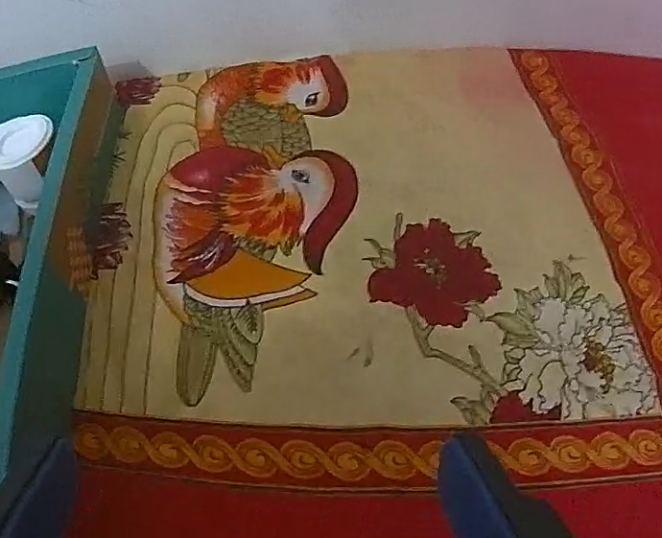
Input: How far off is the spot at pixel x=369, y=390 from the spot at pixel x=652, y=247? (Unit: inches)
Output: 6.6 inches
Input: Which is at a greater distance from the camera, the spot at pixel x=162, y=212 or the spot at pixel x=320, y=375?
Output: The spot at pixel x=162, y=212
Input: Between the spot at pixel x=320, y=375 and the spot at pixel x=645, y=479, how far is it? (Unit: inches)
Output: 5.9 inches
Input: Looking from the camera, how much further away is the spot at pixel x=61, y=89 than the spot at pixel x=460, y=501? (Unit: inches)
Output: 8.5 inches
